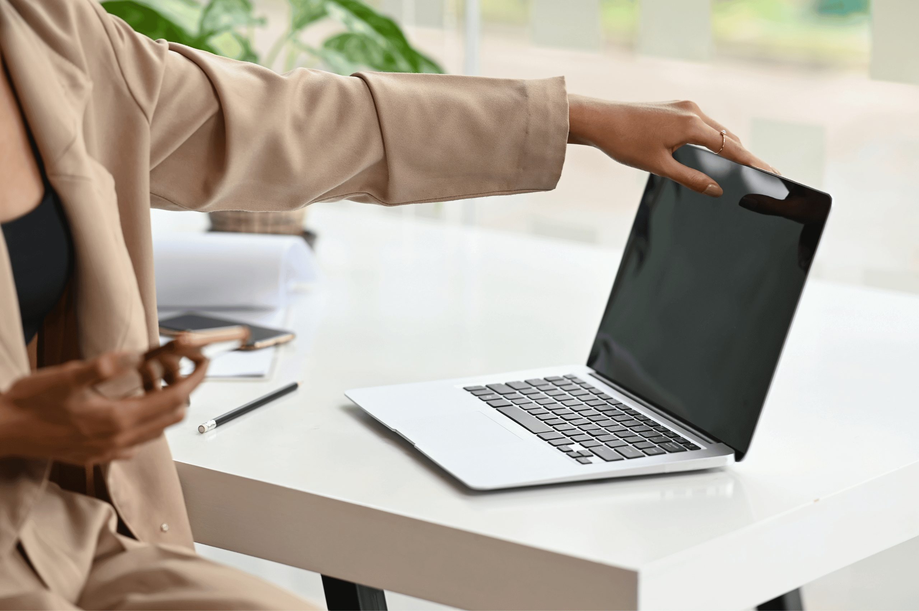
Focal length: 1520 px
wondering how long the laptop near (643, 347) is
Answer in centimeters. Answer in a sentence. Lengthwise, the laptop near (643, 347) comes in at around 35 centimeters.
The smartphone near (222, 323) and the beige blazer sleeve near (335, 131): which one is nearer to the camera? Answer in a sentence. Depth-wise, of the smartphone near (222, 323) and the beige blazer sleeve near (335, 131), the nearer is the beige blazer sleeve.
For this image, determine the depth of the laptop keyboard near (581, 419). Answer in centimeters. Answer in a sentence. The z-distance from the camera to the laptop keyboard near (581, 419) is 118 centimeters.
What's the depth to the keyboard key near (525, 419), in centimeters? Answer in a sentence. The camera is separated from the keyboard key near (525, 419) by 118 centimeters.
